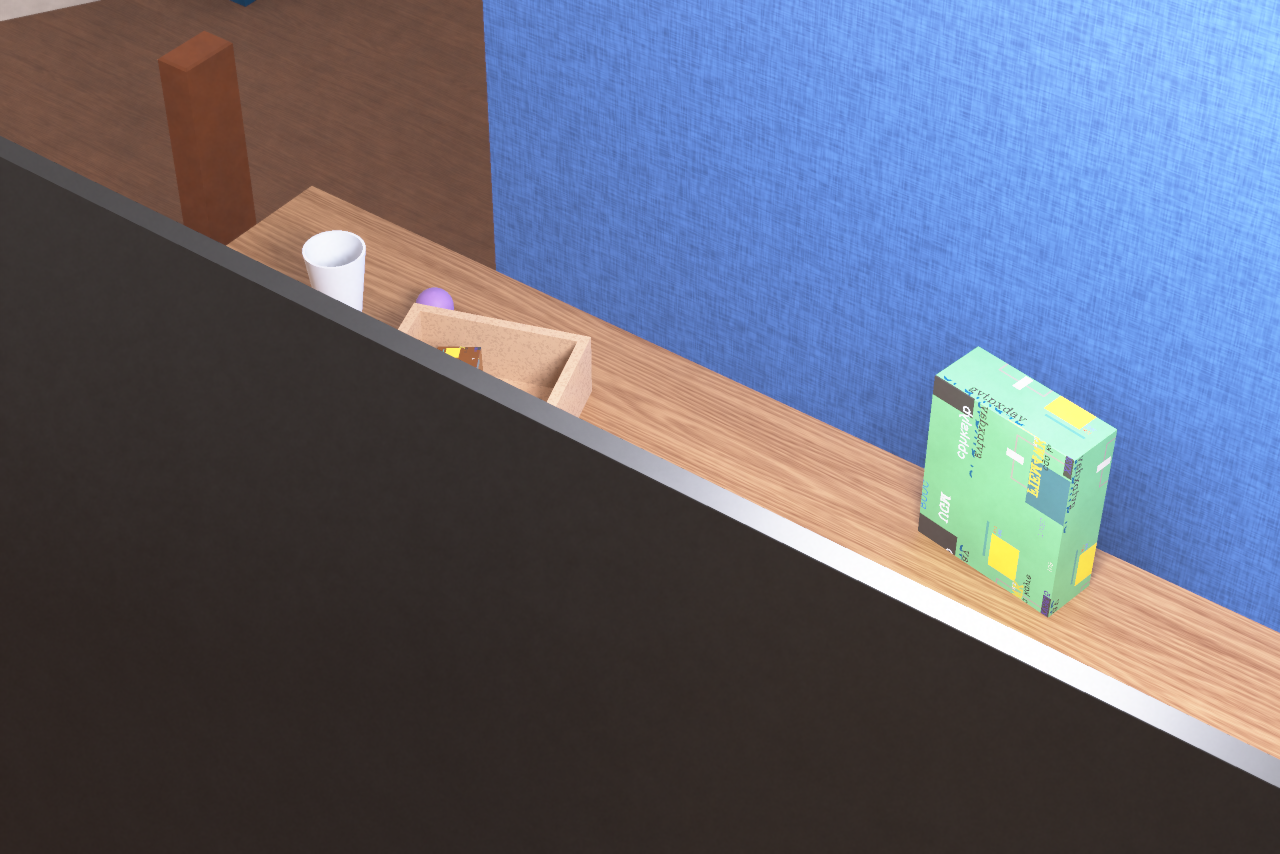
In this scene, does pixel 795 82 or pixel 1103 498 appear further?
pixel 795 82

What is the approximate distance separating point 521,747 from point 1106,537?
1.178m

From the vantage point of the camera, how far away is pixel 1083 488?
2185 mm

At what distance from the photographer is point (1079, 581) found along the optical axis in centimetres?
228.7

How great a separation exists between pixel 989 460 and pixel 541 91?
1.009 meters

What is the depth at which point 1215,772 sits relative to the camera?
4.566 feet

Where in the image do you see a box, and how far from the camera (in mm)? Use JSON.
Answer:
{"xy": [1015, 480], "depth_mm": 2215}

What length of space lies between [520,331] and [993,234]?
572 millimetres

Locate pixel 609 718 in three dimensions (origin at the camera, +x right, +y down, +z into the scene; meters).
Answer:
(-0.023, 0.218, 1.757)

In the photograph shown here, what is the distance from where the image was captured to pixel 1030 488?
220.5 centimetres

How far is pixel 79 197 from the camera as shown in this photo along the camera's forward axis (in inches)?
71.16

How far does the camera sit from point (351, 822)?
210.7 cm

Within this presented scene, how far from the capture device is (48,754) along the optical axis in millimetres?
2440

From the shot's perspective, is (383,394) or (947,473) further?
(947,473)

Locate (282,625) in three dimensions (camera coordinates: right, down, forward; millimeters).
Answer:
(-302, 168, 1985)

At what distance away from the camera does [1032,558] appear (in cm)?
225.1

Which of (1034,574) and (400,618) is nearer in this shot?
(400,618)

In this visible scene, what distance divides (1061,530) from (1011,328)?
57.8 centimetres
